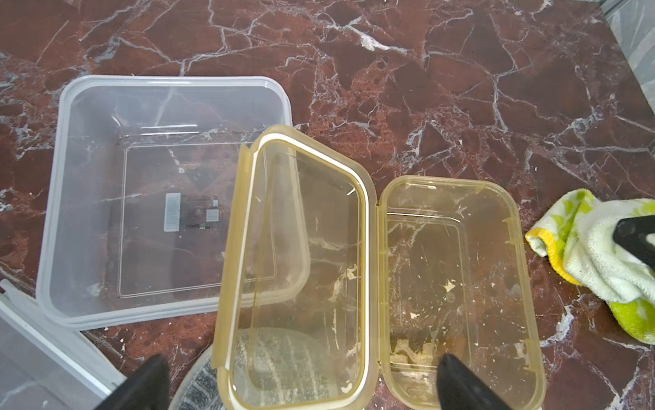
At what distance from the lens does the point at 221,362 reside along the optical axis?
0.142m

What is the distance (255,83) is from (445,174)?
233 millimetres

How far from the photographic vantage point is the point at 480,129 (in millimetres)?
386

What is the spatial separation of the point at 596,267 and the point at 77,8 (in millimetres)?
600

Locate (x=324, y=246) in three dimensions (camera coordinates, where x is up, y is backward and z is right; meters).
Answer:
(-0.039, -0.290, -0.004)

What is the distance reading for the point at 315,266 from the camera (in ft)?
0.926

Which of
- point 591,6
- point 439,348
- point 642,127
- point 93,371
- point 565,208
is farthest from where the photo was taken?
point 591,6

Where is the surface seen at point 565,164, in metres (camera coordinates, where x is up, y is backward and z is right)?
(0.048, -0.401, 0.304)

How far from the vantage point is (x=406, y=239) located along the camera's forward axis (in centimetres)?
31.4

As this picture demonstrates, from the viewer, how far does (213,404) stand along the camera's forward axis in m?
0.188

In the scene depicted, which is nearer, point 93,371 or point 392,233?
point 93,371

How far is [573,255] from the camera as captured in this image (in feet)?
1.084

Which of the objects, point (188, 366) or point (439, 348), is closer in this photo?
point (188, 366)

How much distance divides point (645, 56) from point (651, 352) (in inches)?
18.26

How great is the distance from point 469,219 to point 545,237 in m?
0.083

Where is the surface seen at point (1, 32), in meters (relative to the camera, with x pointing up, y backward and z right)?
(0.166, -0.273, -0.334)

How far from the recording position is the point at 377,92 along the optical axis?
0.364m

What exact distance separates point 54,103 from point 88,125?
8.8cm

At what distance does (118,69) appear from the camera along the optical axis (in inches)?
11.52

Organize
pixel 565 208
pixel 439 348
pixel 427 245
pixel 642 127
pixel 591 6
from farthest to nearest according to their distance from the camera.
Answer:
pixel 591 6
pixel 642 127
pixel 565 208
pixel 427 245
pixel 439 348

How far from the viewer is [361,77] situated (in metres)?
0.365

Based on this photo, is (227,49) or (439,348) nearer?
(439,348)

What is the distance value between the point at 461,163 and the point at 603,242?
146 millimetres
